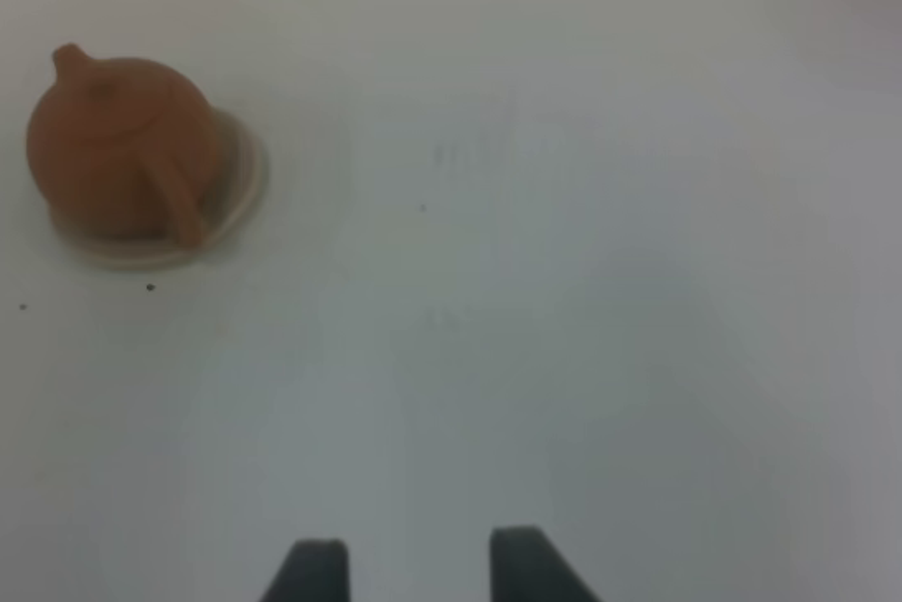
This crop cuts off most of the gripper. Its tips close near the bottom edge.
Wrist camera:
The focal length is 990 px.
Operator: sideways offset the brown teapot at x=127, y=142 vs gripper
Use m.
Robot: 0.110 metres left, more or less.
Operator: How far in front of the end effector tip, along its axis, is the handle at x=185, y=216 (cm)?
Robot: The handle at x=185, y=216: 34.0 centimetres.
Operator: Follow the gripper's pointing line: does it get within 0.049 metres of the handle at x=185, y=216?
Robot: nope
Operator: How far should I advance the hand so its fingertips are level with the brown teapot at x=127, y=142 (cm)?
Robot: Estimated 33.7 centimetres.
